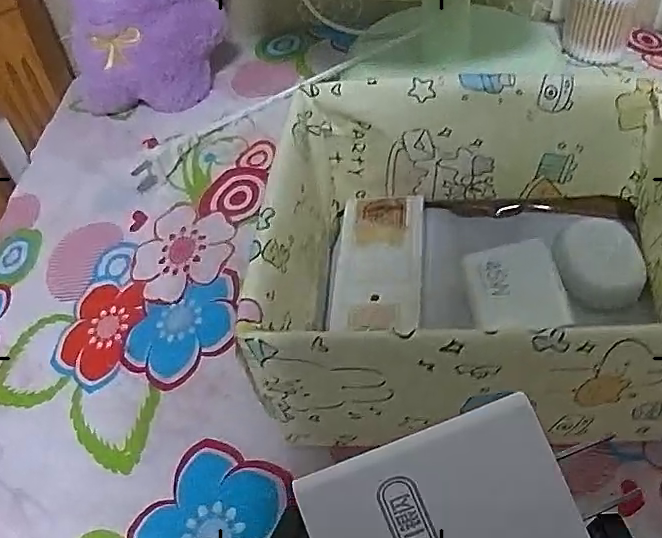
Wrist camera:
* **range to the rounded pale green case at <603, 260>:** 0.298 m
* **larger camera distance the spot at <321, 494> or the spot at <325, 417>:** The spot at <325, 417>
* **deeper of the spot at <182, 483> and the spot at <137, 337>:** The spot at <137, 337>
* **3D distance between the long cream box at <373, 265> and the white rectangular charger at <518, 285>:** 0.074 m
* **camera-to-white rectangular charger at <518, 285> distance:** 0.285 m
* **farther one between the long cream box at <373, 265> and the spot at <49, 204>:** The spot at <49, 204>
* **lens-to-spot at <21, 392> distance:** 0.335 m
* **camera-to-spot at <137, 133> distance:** 0.472 m
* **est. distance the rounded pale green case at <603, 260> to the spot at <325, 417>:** 0.166 m
